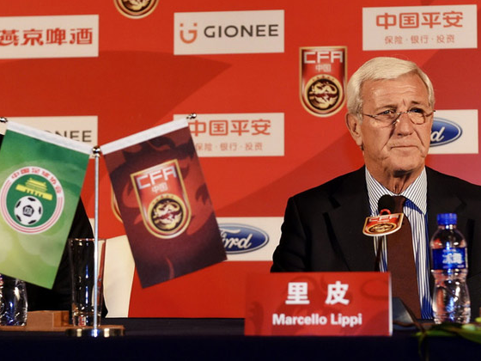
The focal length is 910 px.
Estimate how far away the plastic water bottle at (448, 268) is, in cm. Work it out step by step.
Opposite edges: (449, 212), (452, 323)
Physical size ~ 22.9 cm
Apparent size = sqrt((452 - 449)**2 + (323 - 212)**2) = 111 px
Distance = focal length * physical size / apparent size = 910 * 22.9 / 111 = 187.7 cm
